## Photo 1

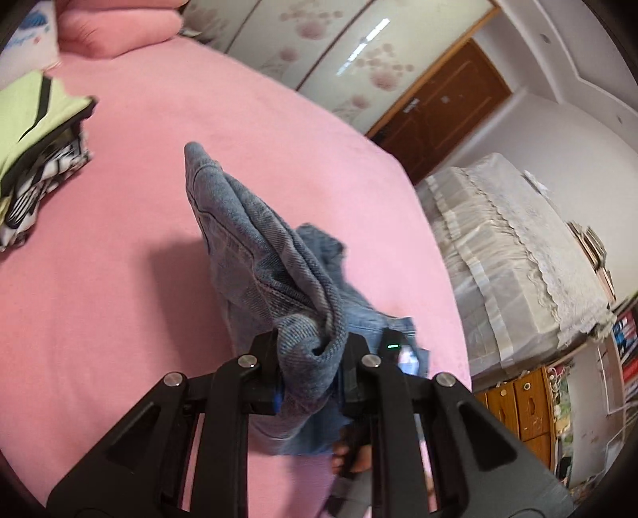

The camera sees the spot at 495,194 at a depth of one hundred seventy-six centimetres.
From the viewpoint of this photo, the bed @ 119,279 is twenty-four centimetres away.
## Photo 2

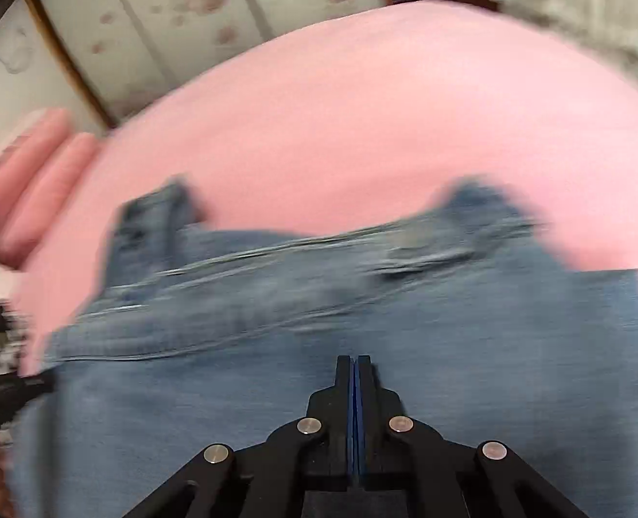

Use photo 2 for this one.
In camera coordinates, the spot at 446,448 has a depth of seven centimetres.
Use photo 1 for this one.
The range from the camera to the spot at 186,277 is thirty-two centimetres.
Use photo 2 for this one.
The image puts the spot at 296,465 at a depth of seven centimetres.
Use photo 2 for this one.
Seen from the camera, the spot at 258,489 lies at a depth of six centimetres.
